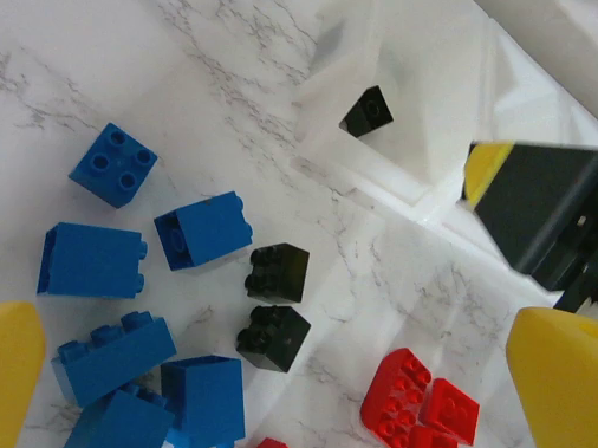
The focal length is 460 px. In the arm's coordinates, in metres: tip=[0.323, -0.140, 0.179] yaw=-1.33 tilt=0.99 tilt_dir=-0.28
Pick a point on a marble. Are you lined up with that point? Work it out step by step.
Marble: at (52, 20)
Spot straight below the gripper: (71, 323)
Gap right in the picture ≈ -0.031 m
Gap up in the picture ≈ 0.160 m
Picture right, in the arm's axes = (cos(yaw), sin(yaw)) = (cos(-1.33), sin(-1.33)) = (0.238, -0.971)
Picture up, in the arm's axes = (-sin(yaw), cos(yaw)) = (0.971, 0.238)
Move = gap right × picture right + gap up × picture up = -0.031 × (0.238, -0.971) + 0.160 × (0.971, 0.238) = (0.148, 0.068) m
New position = tip + move = (0.323, -0.140) + (0.148, 0.068) = (0.471, -0.072) m
Length of the move = √(0.148² + 0.068²) = 0.163 m
Lined up (within 0.02 m)? 0.163 ≥ 0.02, so no
